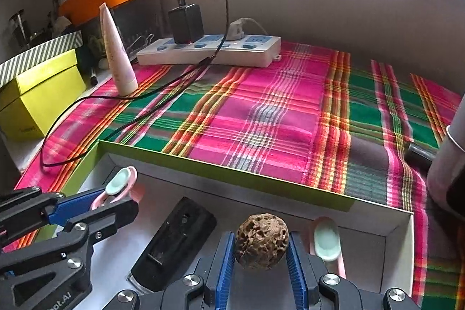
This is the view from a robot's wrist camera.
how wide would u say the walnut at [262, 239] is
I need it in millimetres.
Maybe 27 millimetres.
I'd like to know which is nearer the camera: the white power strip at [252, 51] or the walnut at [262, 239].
The closer one is the walnut.
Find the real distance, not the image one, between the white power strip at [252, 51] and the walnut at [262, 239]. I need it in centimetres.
My estimate is 25.2 centimetres.
